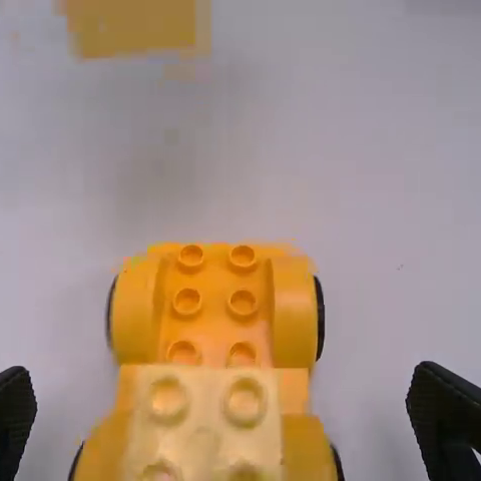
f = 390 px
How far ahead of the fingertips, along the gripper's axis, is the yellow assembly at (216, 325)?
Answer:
2.0 cm
